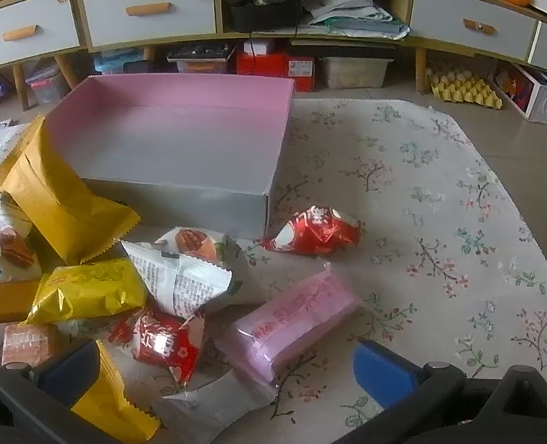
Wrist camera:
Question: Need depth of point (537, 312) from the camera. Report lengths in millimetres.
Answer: About 257 mm.

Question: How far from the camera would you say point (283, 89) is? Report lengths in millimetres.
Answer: Its depth is about 410 mm.

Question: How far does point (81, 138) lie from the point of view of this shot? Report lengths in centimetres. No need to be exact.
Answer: It's 39 cm away.

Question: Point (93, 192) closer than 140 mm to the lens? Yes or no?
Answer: no

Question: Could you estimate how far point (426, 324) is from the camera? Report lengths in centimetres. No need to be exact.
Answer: I'd estimate 25 cm.

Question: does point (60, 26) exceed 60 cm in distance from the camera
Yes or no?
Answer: yes

